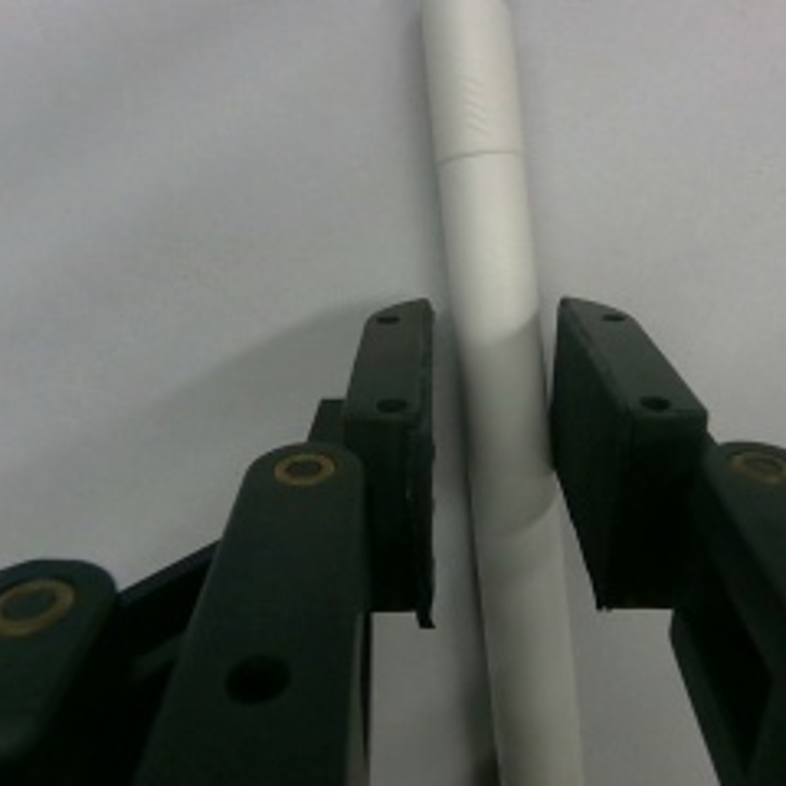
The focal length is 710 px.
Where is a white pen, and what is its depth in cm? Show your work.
Pixel: (473, 63)
Endpoints: (465, 396), (546, 388)
Apparent span = √((546 - 465)² + (396 - 388)²) = 81 px
Real span ≈ 1.1 cm
Depth = focal length · real span / apparent span = 710 · 1.1 / 81 = 9.6 cm
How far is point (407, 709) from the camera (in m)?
0.113
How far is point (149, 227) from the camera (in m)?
0.104
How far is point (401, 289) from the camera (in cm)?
10.9
